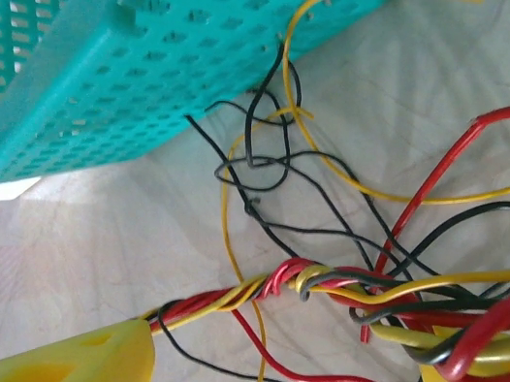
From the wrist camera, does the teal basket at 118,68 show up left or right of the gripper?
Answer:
left
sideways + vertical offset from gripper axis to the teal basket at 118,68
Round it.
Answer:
5 cm left, then 6 cm up
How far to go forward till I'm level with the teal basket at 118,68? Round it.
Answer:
5 cm
